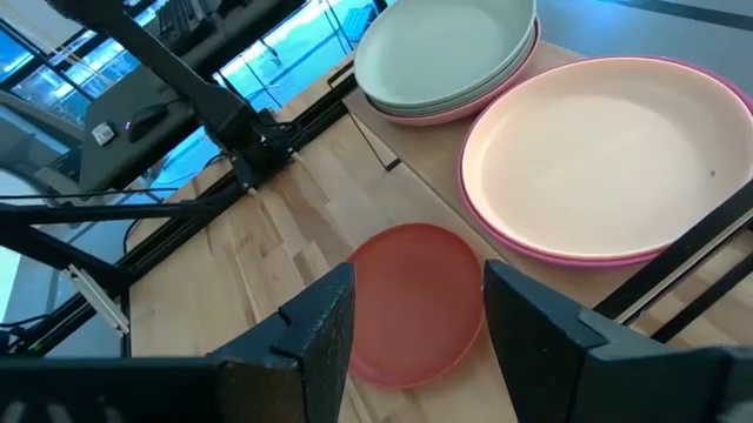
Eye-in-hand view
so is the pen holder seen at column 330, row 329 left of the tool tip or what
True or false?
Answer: Pen holder not found
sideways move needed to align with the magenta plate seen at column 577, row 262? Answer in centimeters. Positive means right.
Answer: 10.9
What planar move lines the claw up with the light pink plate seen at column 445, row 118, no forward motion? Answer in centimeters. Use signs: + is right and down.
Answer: [4.7, -1.1]
